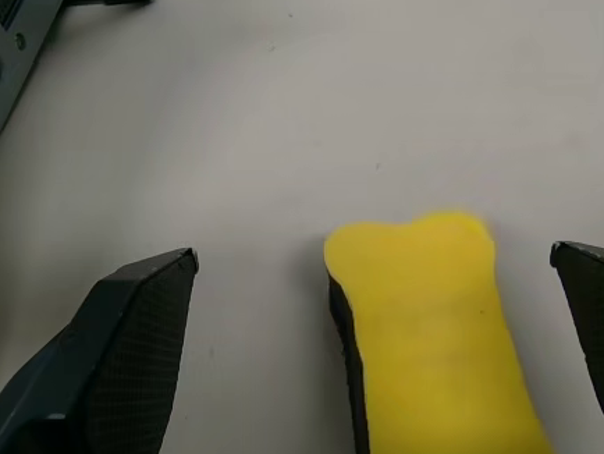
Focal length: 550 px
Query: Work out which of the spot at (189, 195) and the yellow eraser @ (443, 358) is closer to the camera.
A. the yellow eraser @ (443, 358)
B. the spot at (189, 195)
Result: A
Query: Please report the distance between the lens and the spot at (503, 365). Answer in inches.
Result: 4 inches
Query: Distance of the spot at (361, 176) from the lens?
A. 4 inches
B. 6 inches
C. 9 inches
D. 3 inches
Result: B
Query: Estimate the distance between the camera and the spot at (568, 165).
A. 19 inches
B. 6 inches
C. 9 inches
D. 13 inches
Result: B
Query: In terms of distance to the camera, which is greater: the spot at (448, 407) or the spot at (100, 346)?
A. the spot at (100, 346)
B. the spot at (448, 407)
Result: B
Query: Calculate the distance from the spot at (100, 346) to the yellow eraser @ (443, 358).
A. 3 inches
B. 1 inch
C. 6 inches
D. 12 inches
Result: A
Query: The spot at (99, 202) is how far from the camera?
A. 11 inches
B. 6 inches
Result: B
